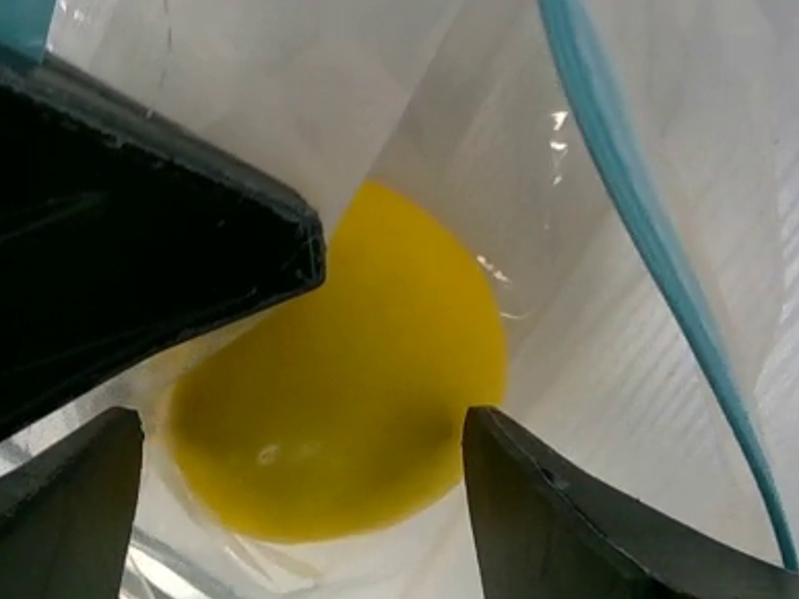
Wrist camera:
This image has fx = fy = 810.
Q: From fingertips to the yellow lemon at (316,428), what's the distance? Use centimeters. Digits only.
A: 0.5
